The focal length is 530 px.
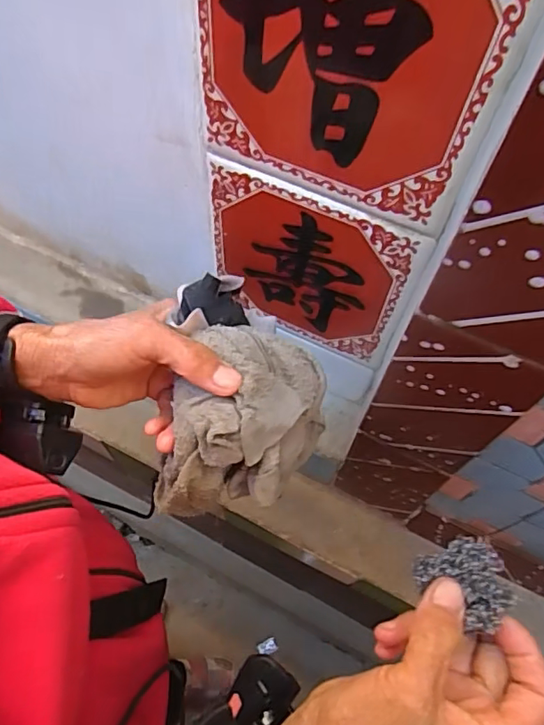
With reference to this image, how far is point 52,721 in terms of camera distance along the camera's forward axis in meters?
0.225

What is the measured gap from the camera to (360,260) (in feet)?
1.161

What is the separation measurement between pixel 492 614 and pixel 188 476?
6.70 inches

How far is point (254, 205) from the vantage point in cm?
36.0

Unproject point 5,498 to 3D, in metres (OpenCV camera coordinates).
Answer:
(-0.139, 0.073, 0.257)

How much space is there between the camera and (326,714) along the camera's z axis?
0.236m

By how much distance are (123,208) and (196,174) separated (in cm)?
10.0

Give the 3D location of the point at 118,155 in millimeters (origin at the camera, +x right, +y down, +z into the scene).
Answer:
(-114, -142, 395)

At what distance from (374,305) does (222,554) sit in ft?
3.071

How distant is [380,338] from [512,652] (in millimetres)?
225

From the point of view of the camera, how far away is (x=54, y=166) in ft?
1.425

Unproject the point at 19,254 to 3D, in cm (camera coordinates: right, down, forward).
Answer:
(-28.3, -11.1, 58.4)

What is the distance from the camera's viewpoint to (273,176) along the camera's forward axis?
0.332 m

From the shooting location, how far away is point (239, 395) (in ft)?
0.947

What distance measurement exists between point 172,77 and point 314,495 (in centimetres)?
38.1

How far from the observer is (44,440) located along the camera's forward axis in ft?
1.000

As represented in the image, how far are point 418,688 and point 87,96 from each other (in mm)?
392

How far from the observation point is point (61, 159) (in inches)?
16.68
